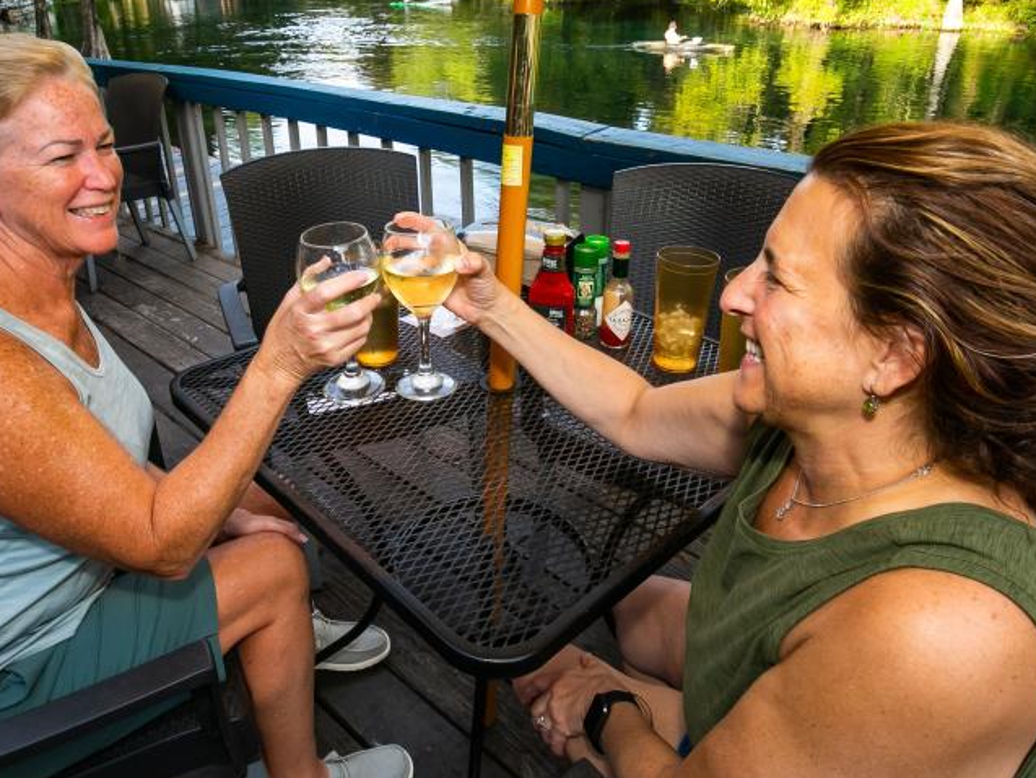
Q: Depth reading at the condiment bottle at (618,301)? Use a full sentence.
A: Along the camera's viewing axis, the condiment bottle at (618,301) is 46.4 inches out.
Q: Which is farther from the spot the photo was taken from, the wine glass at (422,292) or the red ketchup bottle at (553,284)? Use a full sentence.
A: When the wine glass at (422,292) and the red ketchup bottle at (553,284) are compared by camera distance, the farther is the red ketchup bottle.
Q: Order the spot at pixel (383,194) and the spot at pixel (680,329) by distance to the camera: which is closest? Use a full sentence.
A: Between the spot at pixel (680,329) and the spot at pixel (383,194), the nearer to the camera turns out to be the spot at pixel (680,329).
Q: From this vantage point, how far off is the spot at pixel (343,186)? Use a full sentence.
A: The z-distance from the camera to the spot at pixel (343,186) is 65.1 inches.
